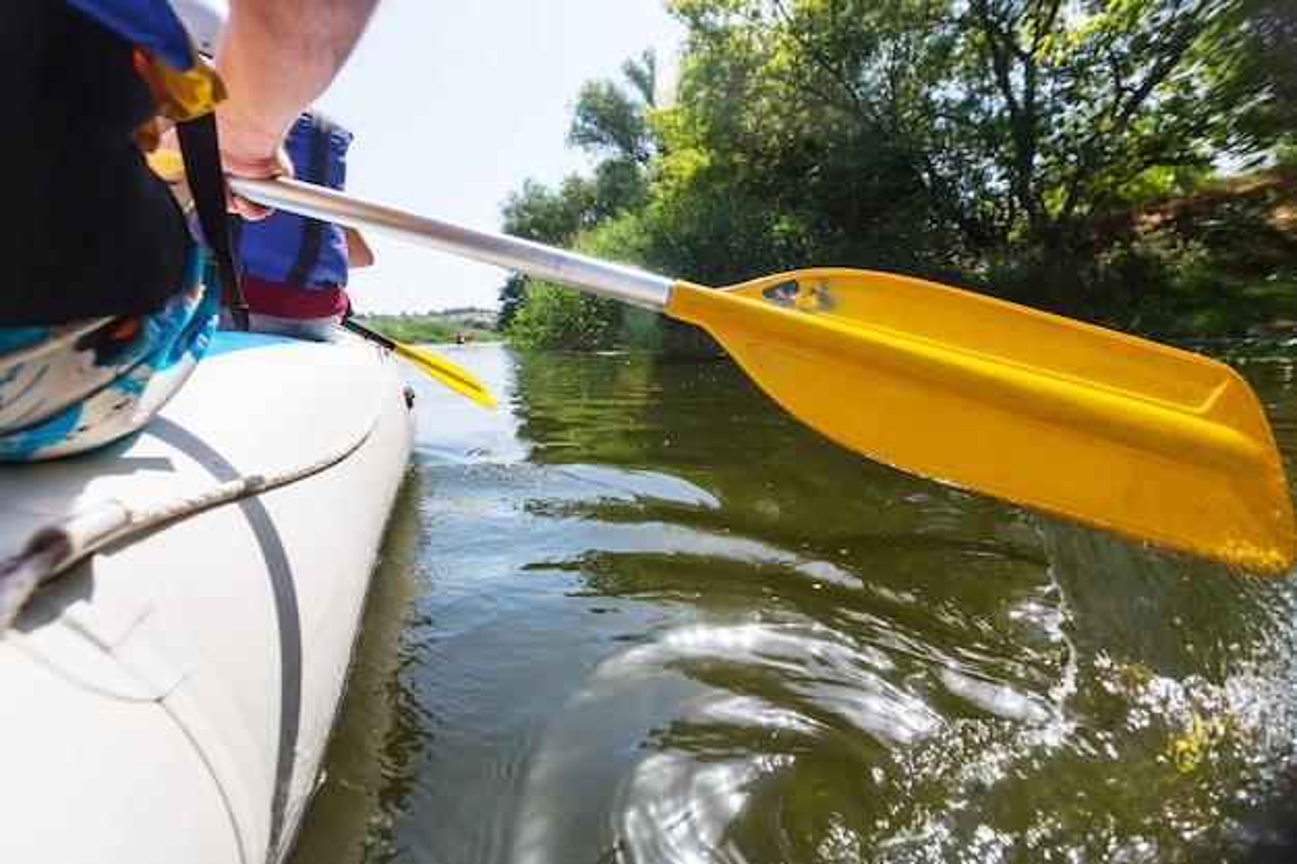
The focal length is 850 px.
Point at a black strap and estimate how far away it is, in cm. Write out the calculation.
Location: (212, 206)
Edges: (193, 119), (239, 328)
Size in the image = √((239 - 193)² + (328 - 119)²) = 214 px
Real size ≈ 25.4 cm
Distance = focal length × real size / size in the image = 850 × 25.4 / 214 = 100.9 cm
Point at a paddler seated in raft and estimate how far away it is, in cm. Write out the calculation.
Location: (301, 245)
Edges: (284, 334), (324, 114)
Size in the image = √((324 - 284)² + (334 - 114)²) = 224 px
Real size ≈ 54.5 cm
Distance = focal length × real size / size in the image = 850 × 54.5 / 224 = 206.8 cm
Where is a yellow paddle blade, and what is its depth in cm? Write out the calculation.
Location: (446, 373)
Edges: (392, 342), (494, 400)
Size in the image = √((494 - 392)² + (400 - 342)²) = 117 px
Real size ≈ 41.1 cm
Distance = focal length × real size / size in the image = 850 × 41.1 / 117 = 298.6 cm
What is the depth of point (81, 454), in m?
0.927
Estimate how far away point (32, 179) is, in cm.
76.0
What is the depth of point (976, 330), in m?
1.577
